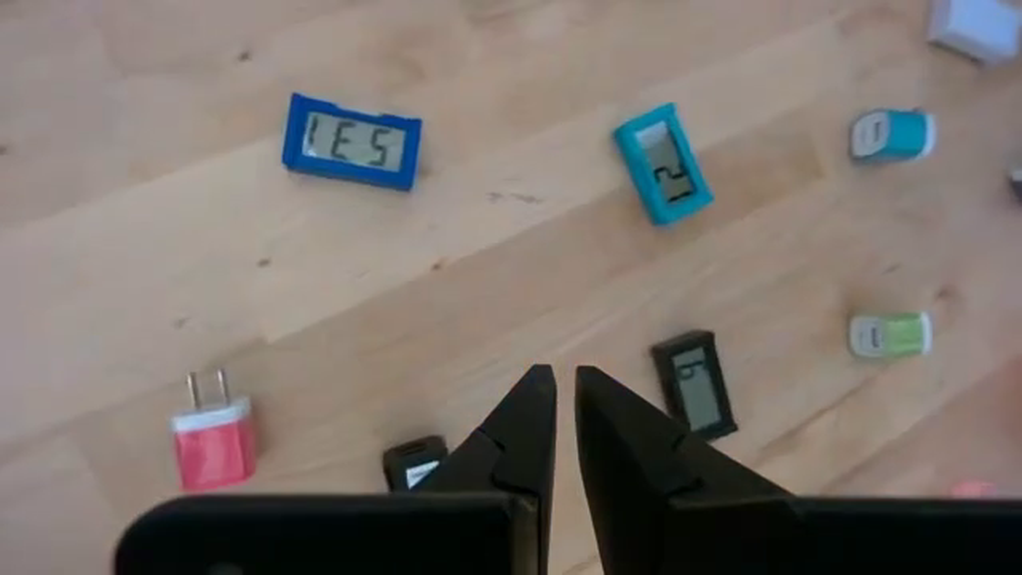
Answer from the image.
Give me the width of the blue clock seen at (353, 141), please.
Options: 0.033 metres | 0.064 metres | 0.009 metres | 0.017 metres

0.033 metres

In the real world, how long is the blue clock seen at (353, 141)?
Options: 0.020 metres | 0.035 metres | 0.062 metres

0.062 metres

